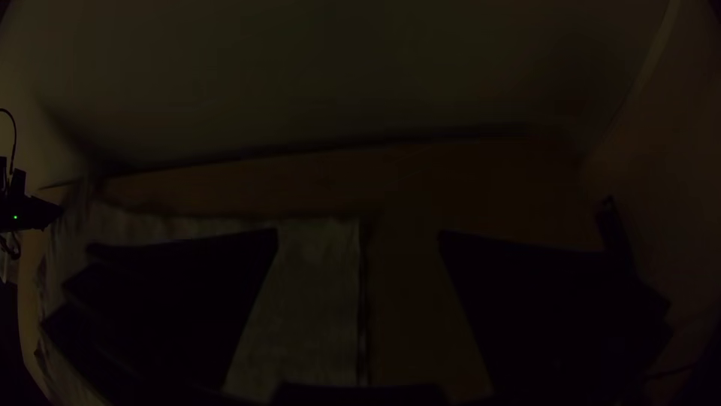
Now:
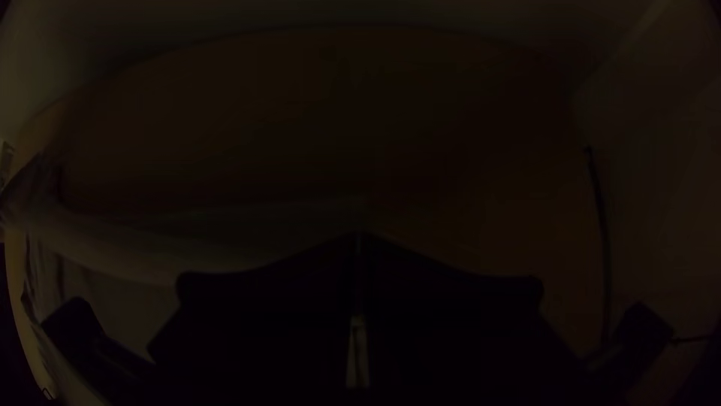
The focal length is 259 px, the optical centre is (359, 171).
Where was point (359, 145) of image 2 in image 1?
[361, 289]
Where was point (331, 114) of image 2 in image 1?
[332, 256]
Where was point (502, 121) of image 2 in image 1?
[515, 236]
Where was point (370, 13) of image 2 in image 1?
[372, 123]
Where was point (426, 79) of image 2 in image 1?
[433, 203]
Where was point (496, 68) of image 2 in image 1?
[509, 170]
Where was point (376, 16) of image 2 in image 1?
[379, 124]
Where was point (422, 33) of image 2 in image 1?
[428, 142]
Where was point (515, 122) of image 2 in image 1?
[530, 232]
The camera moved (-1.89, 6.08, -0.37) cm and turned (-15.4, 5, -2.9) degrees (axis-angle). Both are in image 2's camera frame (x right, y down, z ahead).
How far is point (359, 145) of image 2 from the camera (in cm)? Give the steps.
In image 1: (361, 289)
Lens distortion: too large to triangulate
Depth by eye: about 21.1 cm
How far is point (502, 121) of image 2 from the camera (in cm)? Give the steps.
In image 1: (515, 236)
Lens distortion: too large to triangulate
Depth by eye: about 23.3 cm
